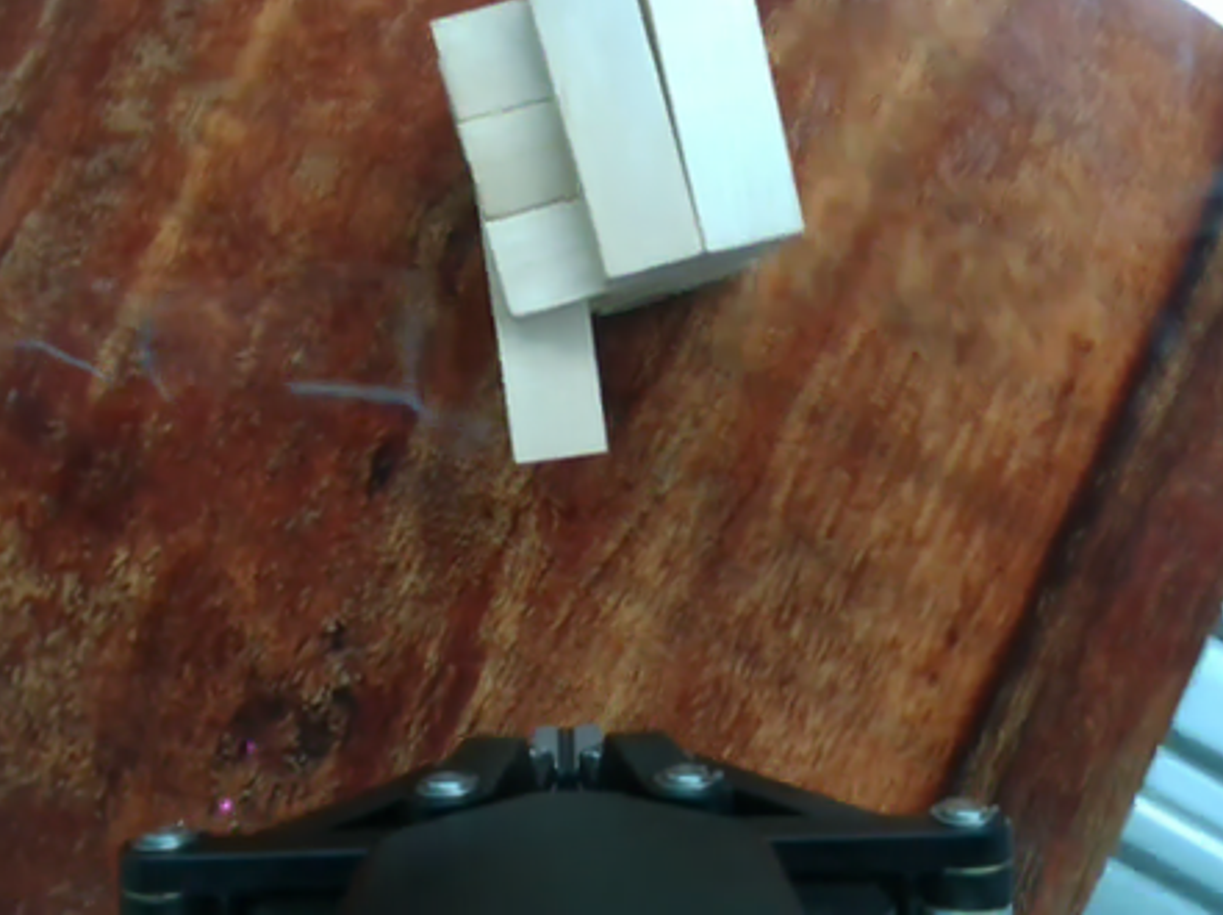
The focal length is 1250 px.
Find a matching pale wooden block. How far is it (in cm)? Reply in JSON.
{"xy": [489, 54], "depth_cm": 31.2}
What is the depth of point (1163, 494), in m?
0.414
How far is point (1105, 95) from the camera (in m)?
0.411
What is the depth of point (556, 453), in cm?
32.9
